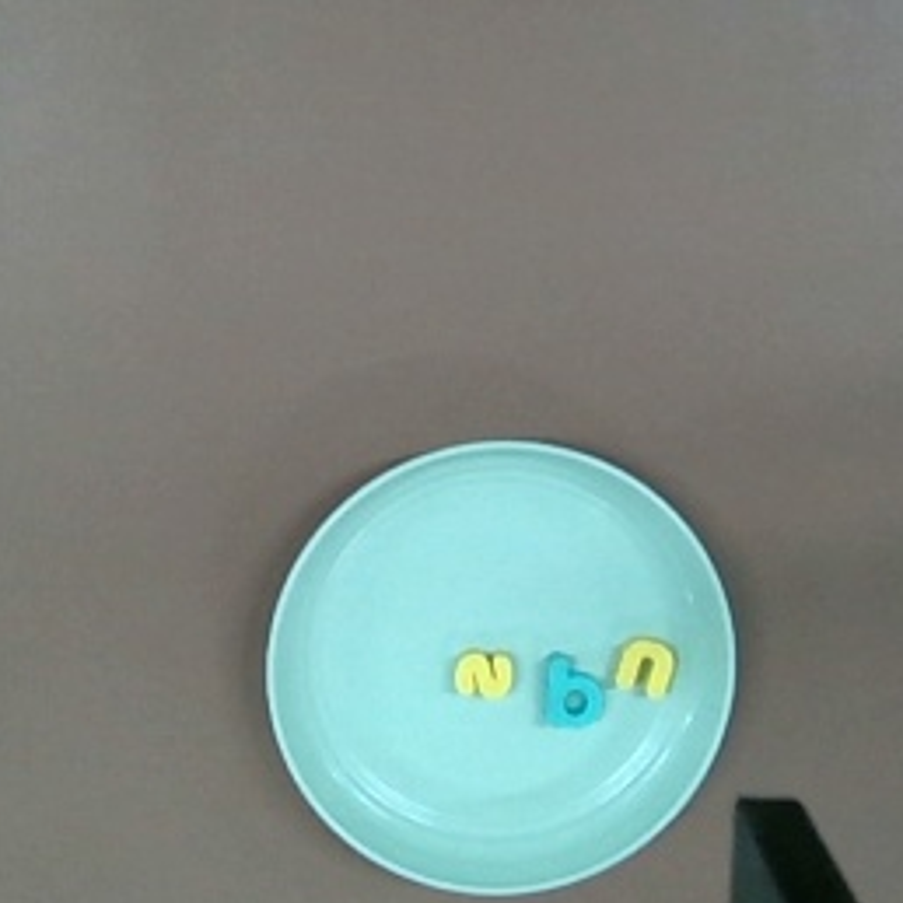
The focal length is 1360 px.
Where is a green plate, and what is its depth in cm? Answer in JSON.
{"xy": [428, 785], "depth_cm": 59.3}
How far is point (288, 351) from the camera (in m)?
0.578
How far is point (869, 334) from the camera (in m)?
0.588
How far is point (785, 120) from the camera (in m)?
0.577
